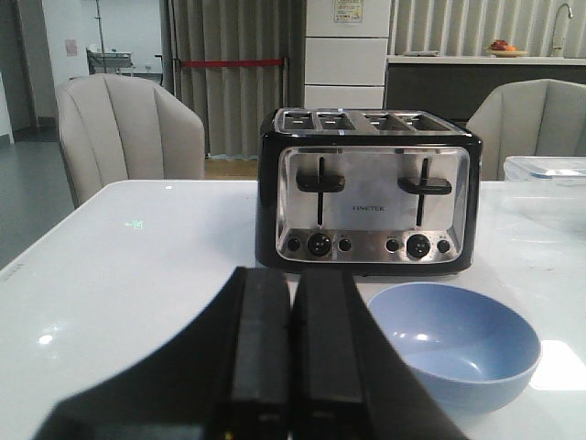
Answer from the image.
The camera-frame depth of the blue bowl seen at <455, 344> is 0.408 meters.
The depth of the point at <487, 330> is 0.395 meters.
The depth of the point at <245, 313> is 0.094 meters.
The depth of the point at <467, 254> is 0.528 meters.
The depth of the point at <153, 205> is 0.777 meters.
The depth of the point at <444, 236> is 0.520 meters.
